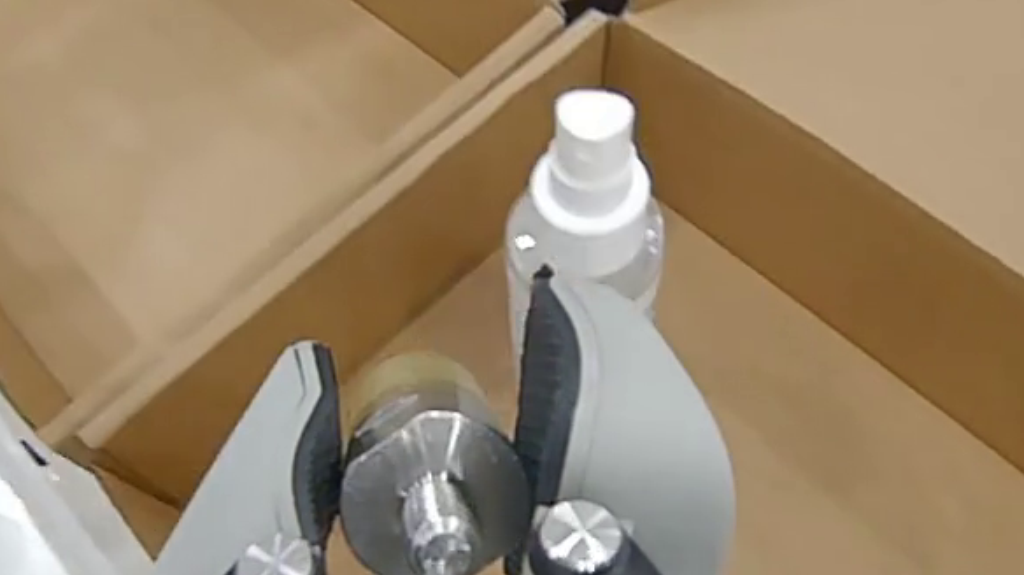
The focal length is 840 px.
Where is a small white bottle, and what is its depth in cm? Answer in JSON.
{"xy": [584, 218], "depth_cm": 18.1}
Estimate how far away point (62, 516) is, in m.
0.196
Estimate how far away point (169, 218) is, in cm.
34.0
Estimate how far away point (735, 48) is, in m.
0.264
